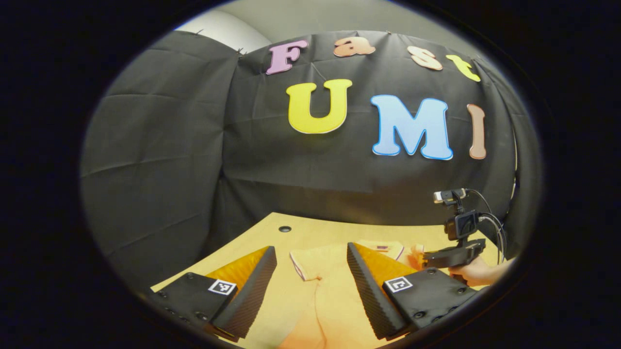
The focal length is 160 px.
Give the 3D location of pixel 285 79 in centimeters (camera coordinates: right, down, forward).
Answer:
(-13.9, -61.4, 67.5)

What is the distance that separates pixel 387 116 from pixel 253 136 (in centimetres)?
65.9

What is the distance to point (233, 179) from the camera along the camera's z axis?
2.729 feet

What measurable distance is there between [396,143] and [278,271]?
0.66m

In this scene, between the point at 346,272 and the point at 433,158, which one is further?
the point at 433,158

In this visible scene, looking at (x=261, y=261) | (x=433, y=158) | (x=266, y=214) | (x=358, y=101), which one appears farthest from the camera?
(x=266, y=214)

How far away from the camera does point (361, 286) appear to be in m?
0.08

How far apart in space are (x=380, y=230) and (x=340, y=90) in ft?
2.35

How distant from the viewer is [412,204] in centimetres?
55.8

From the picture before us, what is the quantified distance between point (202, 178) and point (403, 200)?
3.399 feet

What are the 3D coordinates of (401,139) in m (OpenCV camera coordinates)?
(0.369, -0.177, 0.531)

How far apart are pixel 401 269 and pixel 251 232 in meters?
0.60

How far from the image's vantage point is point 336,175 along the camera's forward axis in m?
0.65

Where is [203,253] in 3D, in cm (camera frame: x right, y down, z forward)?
(-66.6, 52.9, 68.0)

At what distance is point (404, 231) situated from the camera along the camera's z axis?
0.53 m

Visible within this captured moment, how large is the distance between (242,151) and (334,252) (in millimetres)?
719

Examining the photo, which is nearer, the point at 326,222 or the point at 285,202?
the point at 326,222

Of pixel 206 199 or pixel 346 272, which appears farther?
pixel 206 199

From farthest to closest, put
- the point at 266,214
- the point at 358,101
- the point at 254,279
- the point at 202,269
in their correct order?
the point at 266,214 → the point at 358,101 → the point at 202,269 → the point at 254,279

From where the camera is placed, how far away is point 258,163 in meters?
0.76

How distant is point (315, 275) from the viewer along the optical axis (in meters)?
0.34

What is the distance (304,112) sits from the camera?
2.159ft

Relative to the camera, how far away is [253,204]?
81.1 centimetres
